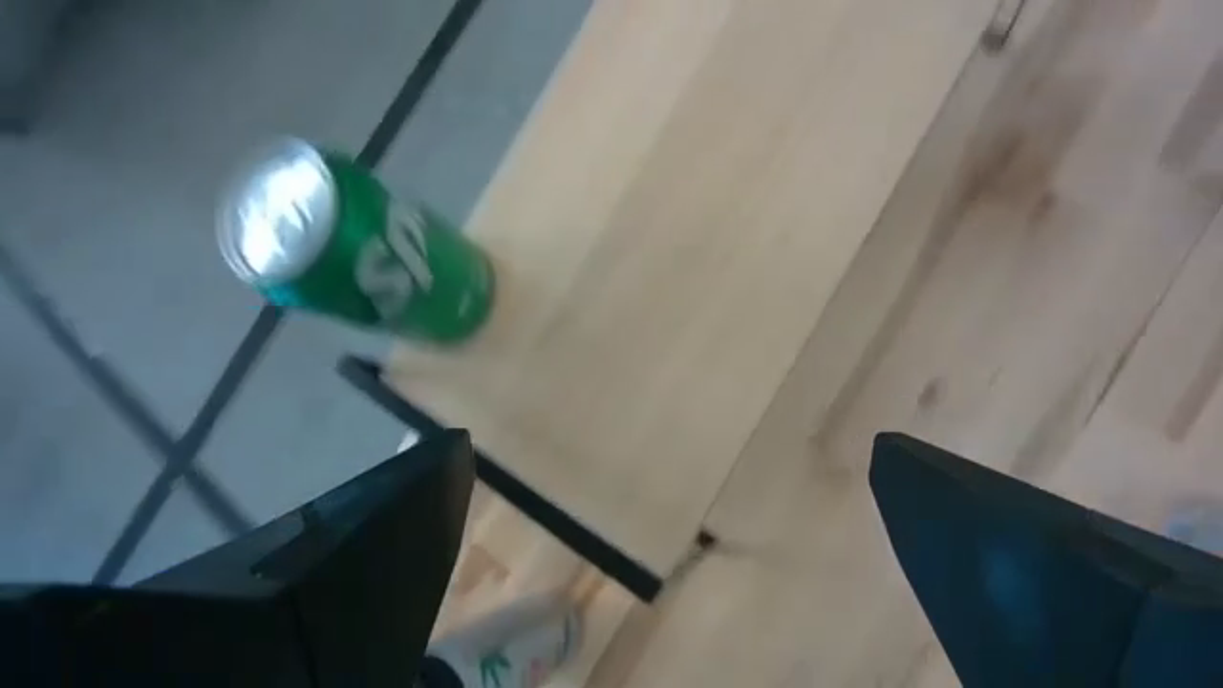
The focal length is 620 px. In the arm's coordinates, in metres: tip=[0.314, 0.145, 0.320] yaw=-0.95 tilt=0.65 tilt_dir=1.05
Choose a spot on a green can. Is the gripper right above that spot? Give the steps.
Green can: pixel (346, 251)
Where the gripper would land: (782, 486)
Offset right in the picture ≈ -0.135 m
Offset up in the picture ≈ 0.082 m
Picture right, in the arm's axes = (cos(yaw), sin(yaw)) = (cos(-0.95), sin(-0.95)) = (0.582, -0.813)
Picture up, in the arm's axes = (-sin(yaw), cos(yaw)) = (0.813, 0.582)
Move = offset right * picture right + offset up * picture up = -0.135 * (0.582, -0.813) + 0.082 * (0.813, 0.582) = (-0.012, 0.157) m
Target = tip + move = (0.314, 0.145) + (-0.012, 0.157) = (0.302, 0.302) m
Length of the move = sqrt((-0.012)^2 + 0.157^2) = 0.157 m
Lined up (within 0.02 m)? 0.157 >= 0.02, so no
